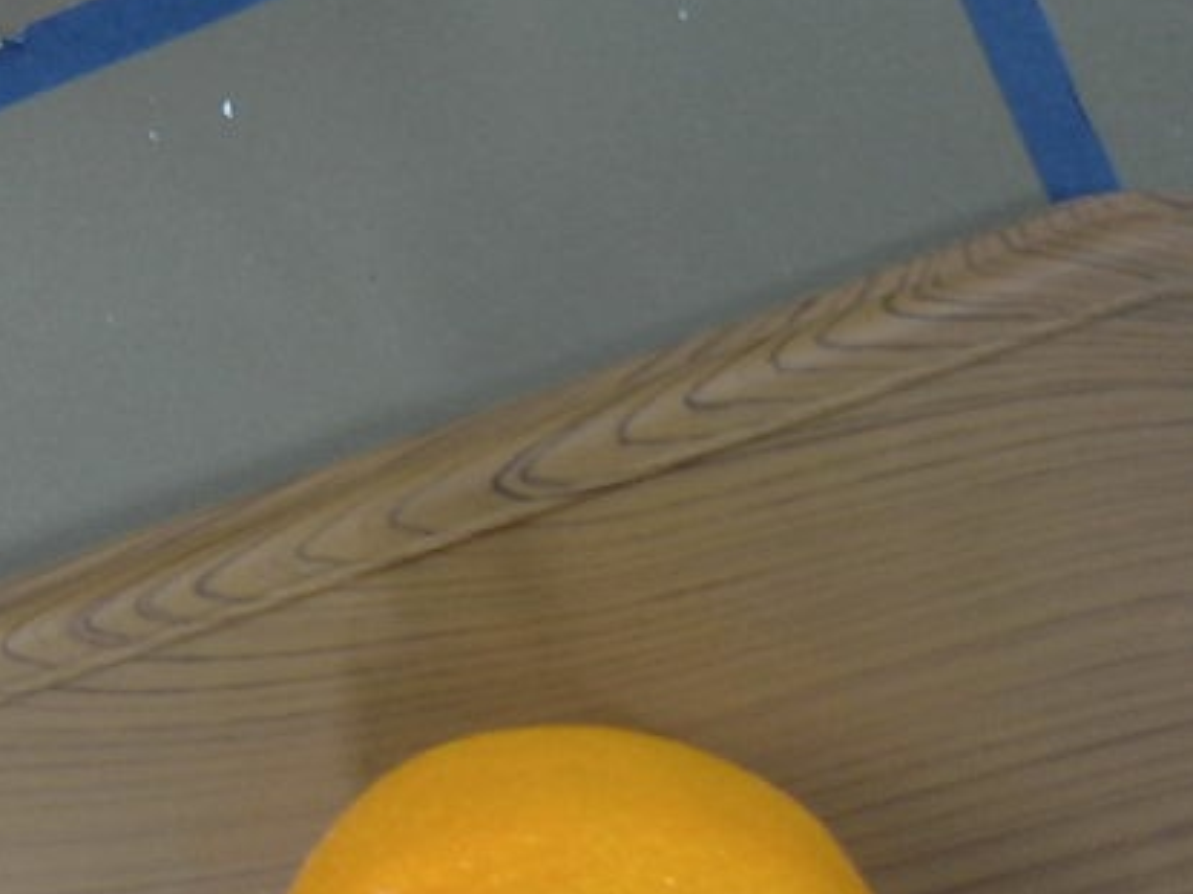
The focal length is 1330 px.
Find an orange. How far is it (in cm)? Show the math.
Pixel: (556, 866)
Edges: (303, 868), (855, 868)
Apparent size = 855 - 303 = 552 px
True size ≈ 6.2 cm
Distance from the camera = focal length × true size / apparent size = 1330 × 6.2 / 552 = 14.9 cm
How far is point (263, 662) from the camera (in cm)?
17.6
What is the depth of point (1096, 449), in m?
0.17
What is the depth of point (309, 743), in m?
0.17
